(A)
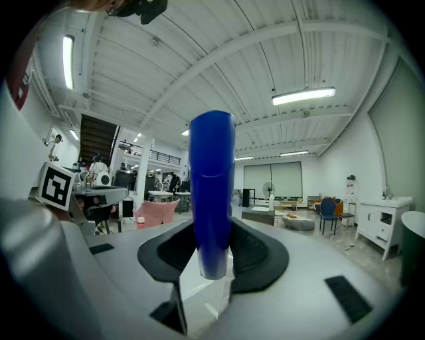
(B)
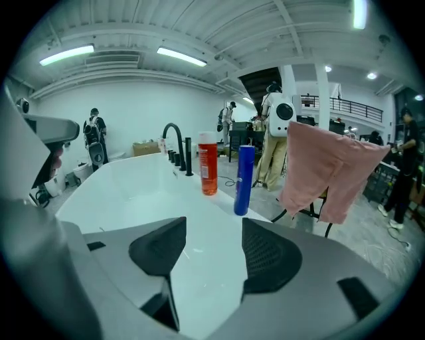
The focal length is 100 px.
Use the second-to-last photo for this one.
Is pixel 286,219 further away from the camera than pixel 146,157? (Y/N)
N

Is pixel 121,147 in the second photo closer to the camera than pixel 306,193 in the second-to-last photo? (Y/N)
Y

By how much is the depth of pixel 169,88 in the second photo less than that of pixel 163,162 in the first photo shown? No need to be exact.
14 feet

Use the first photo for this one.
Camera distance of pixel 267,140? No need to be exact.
about 11 feet

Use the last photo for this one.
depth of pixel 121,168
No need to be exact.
about 3 feet

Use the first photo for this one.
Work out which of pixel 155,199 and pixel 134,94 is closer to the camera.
pixel 134,94

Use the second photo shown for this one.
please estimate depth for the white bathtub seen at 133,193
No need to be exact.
about 3 feet

